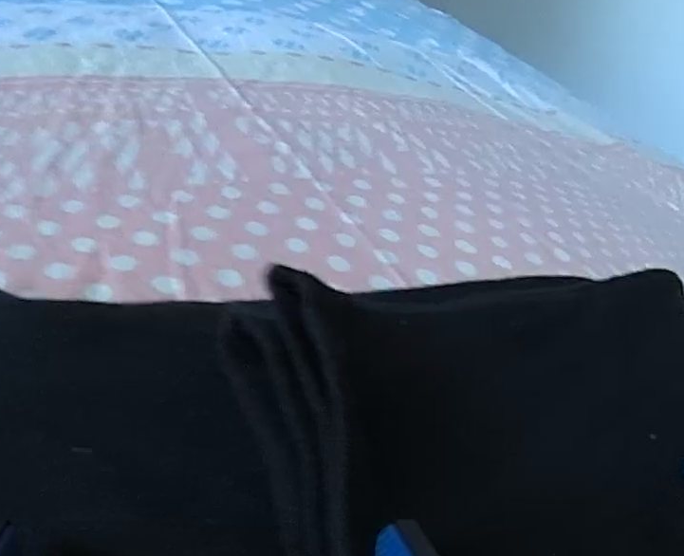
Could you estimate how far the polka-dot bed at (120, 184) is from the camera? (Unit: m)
Estimated at 0.249 m.

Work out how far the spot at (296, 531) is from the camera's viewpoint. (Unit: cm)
Roughly 12.2 cm.

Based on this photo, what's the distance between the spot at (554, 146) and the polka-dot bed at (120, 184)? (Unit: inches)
16.7 in or so.

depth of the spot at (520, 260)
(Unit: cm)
I'd say 29.0 cm.

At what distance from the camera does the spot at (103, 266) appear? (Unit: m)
It's roughly 0.201 m from the lens.

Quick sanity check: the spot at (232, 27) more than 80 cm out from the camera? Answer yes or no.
no

